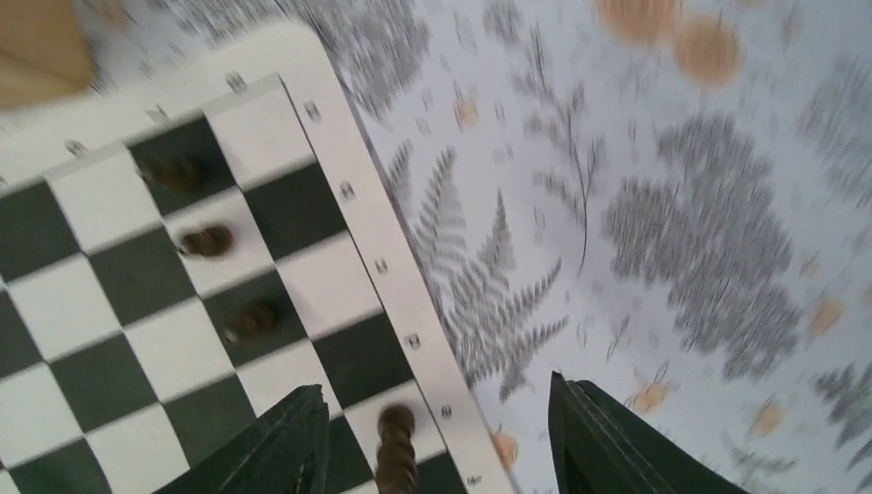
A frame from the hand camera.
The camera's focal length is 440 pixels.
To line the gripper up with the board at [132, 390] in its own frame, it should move 14.3cm to the left and 7.1cm down.
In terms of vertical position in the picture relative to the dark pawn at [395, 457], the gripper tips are further up.
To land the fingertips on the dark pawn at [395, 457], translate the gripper 1.9cm to the left, 7.1cm down and 4.6cm forward.
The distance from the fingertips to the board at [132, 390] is 17.7cm.
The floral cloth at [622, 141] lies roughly 16.3cm from the fingertips.
